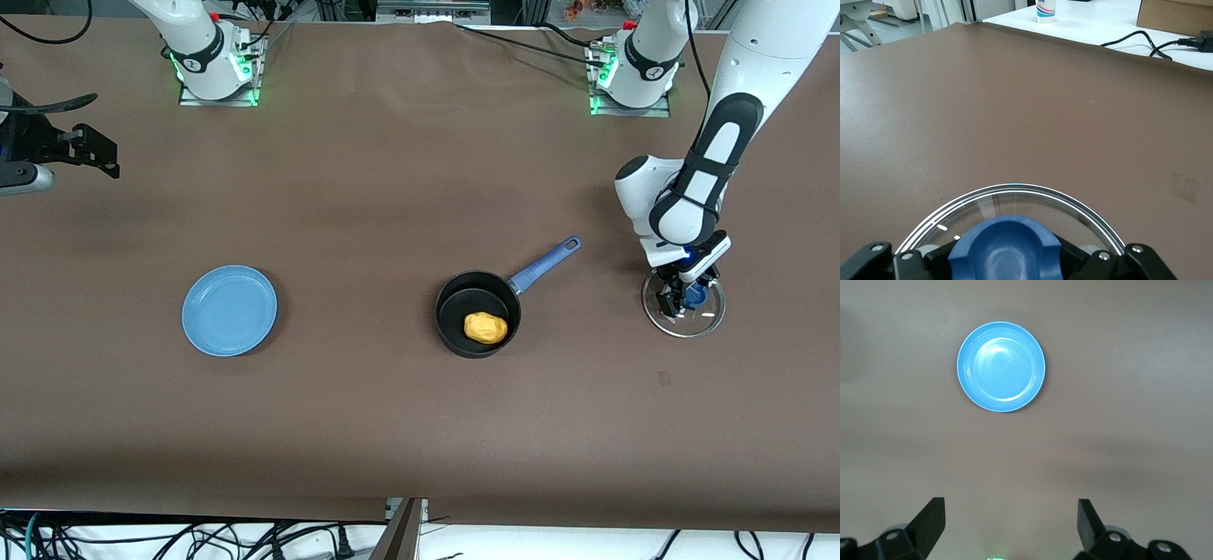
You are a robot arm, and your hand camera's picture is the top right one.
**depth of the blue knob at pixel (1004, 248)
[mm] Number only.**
123

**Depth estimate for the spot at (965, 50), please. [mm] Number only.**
502

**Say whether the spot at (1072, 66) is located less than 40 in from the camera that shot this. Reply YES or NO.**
YES

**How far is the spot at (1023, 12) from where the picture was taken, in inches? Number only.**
31.7

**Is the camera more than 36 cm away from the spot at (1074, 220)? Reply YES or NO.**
NO

